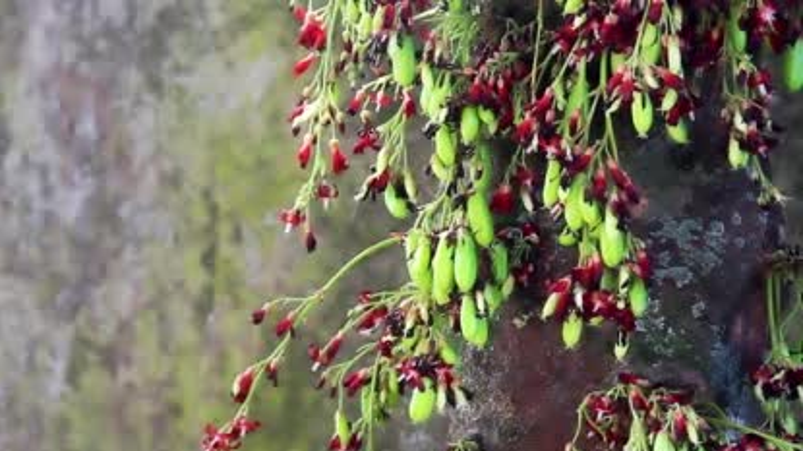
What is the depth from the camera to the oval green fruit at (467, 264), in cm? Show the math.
Edge pixels: (465, 229), (465, 292)
True size across the line of sight ≈ 2.8 cm
Apparent size = 292 - 229 = 63 px
Focal length ≈ 3800 px
Depth = focal length × true size / apparent size = 3800 × 2.8 / 63 = 168.9 cm
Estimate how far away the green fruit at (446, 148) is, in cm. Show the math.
Edge pixels: (442, 124), (448, 166)
True size across the line of sight ≈ 1.9 cm
Apparent size = √((448 - 442)² + (166 - 124)²) = 42 px
Depth = focal length × true size / apparent size = 3800 × 1.9 / 42 = 171.9 cm
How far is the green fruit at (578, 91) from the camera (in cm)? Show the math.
Edge pixels: (584, 60), (571, 116)
True size across the line of sight ≈ 2.5 cm
Apparent size = √((584 - 571)² + (116 - 60)²) = 57 px
Depth = focal length × true size / apparent size = 3800 × 2.5 / 57 = 166.7 cm
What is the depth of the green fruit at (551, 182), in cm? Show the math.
Edge pixels: (554, 159), (548, 207)
True size across the line of sight ≈ 2.1 cm
Apparent size = √((554 - 548)² + (207 - 159)²) = 48 px
Depth = focal length × true size / apparent size = 3800 × 2.1 / 48 = 166.2 cm
